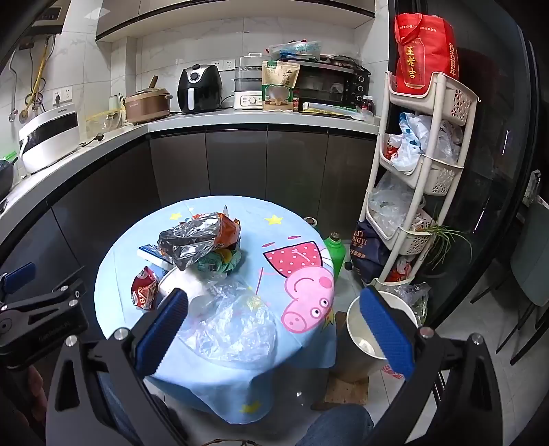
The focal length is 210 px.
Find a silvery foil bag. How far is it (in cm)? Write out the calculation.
Location: (187, 242)
Opposite edges: (182, 221), (205, 255)
Span in the image = sqrt((205 - 182)^2 + (255 - 221)^2) = 41 px
Real span ≈ 6.2 cm
Depth = focal length * real span / span in the image = 210 * 6.2 / 41 = 31.8 cm
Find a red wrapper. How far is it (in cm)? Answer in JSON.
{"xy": [145, 284], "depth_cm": 33.4}
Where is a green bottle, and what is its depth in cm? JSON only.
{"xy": [334, 245], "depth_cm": 87.3}
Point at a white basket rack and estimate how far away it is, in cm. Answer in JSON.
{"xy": [428, 180], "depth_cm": 55.9}
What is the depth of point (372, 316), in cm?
9.1
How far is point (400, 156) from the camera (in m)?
0.647
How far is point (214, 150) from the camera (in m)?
0.972
